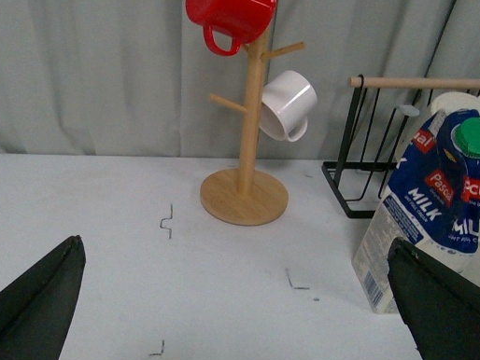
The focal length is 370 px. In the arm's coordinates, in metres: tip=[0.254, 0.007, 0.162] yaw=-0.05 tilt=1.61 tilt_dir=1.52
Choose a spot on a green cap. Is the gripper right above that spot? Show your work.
Green cap: at (473, 136)
Spot straight below the gripper: below the image
Gap right in the image ≈ 0.207 m
Gap up in the image ≈ 0.180 m
Image right, in the arm's axes = (cos(yaw), sin(yaw)) = (cos(-0.05), sin(-0.05)) = (0.999, -0.050)
Image up, in the arm's axes = (-sin(yaw), cos(yaw)) = (0.050, 0.999)
Move = gap right * image right + gap up * image up = 0.207 * (0.999, -0.050) + 0.180 * (0.050, 0.999) = (0.216, 0.169) m
Target = tip + move = (0.254, 0.007) + (0.216, 0.169) = (0.470, 0.176) m
Distance to move = sqrt(0.216^2 + 0.169^2) = 0.274 m
Lined up (within 0.02 m)? 0.274 >= 0.02, so no
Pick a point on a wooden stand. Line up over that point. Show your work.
Wooden stand: at (244, 197)
Spot straight below the gripper: below the image
Gap right in the image ≈ 0.069 m
Gap up in the image ≈ 0.361 m
Image right, in the arm's axes = (cos(yaw), sin(yaw)) = (cos(-0.05), sin(-0.05)) = (0.999, -0.050)
Image up, in the arm's axes = (-sin(yaw), cos(yaw)) = (0.050, 0.999)
Move = gap right * image right + gap up * image up = 0.069 * (0.999, -0.050) + 0.361 * (0.050, 0.999) = (0.087, 0.357) m
Target = tip + move = (0.254, 0.007) + (0.087, 0.357) = (0.341, 0.364) m
Distance to move = sqrt(0.087^2 + 0.357^2) = 0.367 m
Lined up before the move (within 0.02 m)? 0.367 >= 0.02, so no
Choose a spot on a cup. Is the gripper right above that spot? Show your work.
Cup: at (289, 97)
Spot straight below the gripper: below the image
Gap right in the image ≈ 0.114 m
Gap up in the image ≈ 0.370 m
Image right, in the arm's axes = (cos(yaw), sin(yaw)) = (cos(-0.05), sin(-0.05)) = (0.999, -0.050)
Image up, in the arm's axes = (-sin(yaw), cos(yaw)) = (0.050, 0.999)
Move = gap right * image right + gap up * image up = 0.114 * (0.999, -0.050) + 0.370 * (0.050, 0.999) = (0.132, 0.364) m
Target = tip + move = (0.254, 0.007) + (0.132, 0.364) = (0.386, 0.371) m
Distance to move = sqrt(0.132^2 + 0.364^2) = 0.387 m
Lined up (within 0.02 m)? 0.387 >= 0.02, so no
